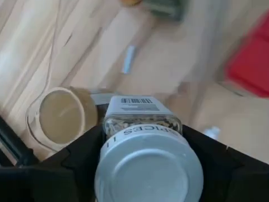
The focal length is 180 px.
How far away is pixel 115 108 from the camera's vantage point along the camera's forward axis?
99mm

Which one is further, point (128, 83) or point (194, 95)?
point (128, 83)

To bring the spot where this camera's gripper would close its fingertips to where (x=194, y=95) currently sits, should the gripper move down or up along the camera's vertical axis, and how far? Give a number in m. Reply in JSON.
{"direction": "up", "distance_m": 0.027}

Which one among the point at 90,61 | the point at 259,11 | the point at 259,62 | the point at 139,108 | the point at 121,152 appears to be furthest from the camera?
the point at 90,61

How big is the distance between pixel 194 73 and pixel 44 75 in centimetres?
24.7

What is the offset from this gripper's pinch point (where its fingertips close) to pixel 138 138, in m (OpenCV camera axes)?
(-0.003, -0.007, -0.043)

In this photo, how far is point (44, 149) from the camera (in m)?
0.322

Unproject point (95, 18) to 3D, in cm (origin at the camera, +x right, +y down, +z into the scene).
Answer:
(-6.1, -12.9, 28.0)

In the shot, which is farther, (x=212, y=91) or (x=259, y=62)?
(x=212, y=91)

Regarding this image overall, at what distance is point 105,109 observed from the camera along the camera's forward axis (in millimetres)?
197

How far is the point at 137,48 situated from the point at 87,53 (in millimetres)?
82

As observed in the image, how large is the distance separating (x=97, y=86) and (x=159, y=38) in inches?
4.63

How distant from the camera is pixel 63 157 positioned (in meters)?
0.066

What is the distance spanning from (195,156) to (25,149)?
34.6cm

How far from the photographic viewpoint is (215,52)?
0.784ft

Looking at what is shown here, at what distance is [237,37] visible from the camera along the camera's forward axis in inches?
9.10

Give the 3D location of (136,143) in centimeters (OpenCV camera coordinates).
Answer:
(0.1, 1.6, 6.6)

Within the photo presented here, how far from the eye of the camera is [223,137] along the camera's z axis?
24.3 cm

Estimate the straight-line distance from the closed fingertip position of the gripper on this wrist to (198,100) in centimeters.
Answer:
16.2

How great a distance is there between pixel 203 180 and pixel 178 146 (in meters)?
0.021

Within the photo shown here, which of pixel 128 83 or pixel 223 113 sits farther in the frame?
pixel 128 83

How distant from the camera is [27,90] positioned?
1.063 feet

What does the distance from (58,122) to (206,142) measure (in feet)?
0.464

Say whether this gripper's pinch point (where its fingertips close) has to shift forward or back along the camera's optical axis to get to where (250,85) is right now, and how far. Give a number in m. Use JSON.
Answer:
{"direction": "forward", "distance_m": 0.052}

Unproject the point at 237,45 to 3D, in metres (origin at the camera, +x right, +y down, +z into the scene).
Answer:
(0.128, -0.069, 0.232)

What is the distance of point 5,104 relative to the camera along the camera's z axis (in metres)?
0.340

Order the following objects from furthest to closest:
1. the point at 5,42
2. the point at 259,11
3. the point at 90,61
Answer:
the point at 5,42 > the point at 90,61 > the point at 259,11
